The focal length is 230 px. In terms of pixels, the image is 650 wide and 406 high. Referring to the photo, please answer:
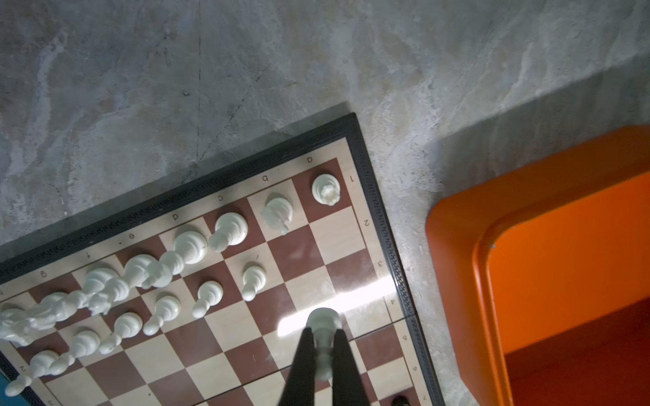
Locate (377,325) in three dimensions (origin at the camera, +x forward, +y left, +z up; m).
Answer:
(0.176, -0.044, -0.084)

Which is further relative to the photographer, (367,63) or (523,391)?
(523,391)

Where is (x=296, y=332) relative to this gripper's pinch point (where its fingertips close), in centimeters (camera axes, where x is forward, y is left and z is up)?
(7.7, 1.7, -3.5)

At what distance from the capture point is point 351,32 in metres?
0.146

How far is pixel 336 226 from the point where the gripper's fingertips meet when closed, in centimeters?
7.5

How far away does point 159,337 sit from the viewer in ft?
0.537

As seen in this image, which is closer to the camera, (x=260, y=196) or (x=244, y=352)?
(x=260, y=196)

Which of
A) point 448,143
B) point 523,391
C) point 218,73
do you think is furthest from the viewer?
point 523,391

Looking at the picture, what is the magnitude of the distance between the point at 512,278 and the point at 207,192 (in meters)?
0.245

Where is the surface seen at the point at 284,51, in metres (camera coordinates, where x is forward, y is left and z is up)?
(0.145, 0.023, 0.093)

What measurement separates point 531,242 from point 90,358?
344mm

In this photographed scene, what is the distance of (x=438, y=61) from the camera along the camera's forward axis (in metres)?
0.153

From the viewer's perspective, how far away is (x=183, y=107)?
148mm

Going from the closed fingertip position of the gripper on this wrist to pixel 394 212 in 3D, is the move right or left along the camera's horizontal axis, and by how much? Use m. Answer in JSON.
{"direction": "right", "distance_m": 0.057}

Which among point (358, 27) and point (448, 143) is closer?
point (358, 27)

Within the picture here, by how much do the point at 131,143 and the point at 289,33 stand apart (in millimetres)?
122

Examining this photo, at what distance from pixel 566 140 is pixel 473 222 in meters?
0.116

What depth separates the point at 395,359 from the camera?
18.3cm

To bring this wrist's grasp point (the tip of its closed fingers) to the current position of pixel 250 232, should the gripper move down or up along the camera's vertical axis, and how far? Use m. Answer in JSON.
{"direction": "up", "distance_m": 0.036}

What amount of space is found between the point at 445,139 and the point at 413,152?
0.082 feet

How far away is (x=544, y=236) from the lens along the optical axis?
0.184 meters

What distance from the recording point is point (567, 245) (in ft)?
0.615

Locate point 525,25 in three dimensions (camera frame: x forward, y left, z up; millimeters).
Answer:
(152, -137, 114)

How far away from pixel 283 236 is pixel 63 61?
16.5 centimetres

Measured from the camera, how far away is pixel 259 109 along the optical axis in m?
0.151

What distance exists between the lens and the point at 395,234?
17.8 centimetres

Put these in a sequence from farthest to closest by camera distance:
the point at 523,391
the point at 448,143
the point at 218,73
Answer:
the point at 523,391 → the point at 448,143 → the point at 218,73
